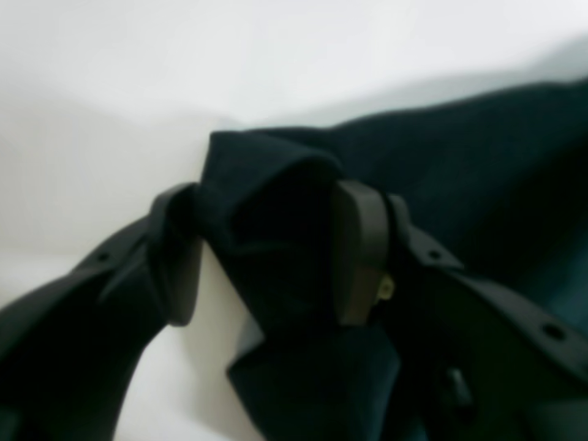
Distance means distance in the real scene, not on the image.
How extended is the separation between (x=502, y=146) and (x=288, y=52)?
0.085m

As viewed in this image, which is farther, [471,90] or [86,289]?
[471,90]

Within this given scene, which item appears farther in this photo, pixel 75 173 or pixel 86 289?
pixel 75 173

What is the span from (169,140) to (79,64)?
0.044m

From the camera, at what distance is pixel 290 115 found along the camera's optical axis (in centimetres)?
12.7

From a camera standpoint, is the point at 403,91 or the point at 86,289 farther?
the point at 403,91

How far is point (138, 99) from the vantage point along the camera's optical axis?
124mm

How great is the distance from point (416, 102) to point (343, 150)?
0.035 m

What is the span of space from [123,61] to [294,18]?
2.61 inches

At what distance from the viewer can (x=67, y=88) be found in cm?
12.2

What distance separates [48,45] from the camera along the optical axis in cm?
12.0

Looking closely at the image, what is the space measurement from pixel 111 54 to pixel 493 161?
14.7 cm

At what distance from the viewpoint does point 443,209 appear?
0.414ft

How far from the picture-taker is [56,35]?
12.0 centimetres

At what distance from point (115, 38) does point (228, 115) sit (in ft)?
0.166

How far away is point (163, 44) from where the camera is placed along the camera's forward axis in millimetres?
122

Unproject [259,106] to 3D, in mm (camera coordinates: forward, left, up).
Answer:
(126, 13, 43)

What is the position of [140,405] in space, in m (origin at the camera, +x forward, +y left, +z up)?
(0.138, 0.066, -0.080)

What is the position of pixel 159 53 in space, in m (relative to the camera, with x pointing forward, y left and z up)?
(0.122, 0.051, 0.063)

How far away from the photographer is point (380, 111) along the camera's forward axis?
12.8cm

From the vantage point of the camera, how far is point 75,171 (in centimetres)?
12.5
